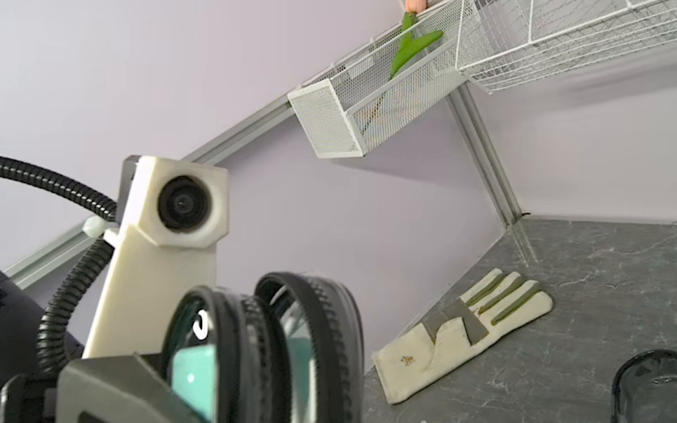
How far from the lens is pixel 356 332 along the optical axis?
99 millimetres

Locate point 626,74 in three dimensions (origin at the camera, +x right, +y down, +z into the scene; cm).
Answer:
(38.0, -16.7, 61.1)

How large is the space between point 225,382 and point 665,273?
2.063 feet

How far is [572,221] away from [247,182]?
526mm

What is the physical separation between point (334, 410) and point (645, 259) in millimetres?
649

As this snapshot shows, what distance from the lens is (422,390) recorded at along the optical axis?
24.30 inches

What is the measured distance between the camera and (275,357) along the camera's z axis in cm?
9.6

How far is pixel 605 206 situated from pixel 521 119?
18.7cm

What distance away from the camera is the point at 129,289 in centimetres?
16.0

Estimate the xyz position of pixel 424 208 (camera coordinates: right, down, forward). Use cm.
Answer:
(15.5, -0.4, 83.2)

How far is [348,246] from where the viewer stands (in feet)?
2.502

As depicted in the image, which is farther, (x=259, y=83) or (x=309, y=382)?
(x=259, y=83)

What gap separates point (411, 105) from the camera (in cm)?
63.9

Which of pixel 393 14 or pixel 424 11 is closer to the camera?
pixel 424 11

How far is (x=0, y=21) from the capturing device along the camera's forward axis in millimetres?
566

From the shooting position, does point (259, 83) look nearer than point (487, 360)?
No

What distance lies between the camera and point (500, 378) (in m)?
0.561

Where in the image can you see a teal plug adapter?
[195,379]
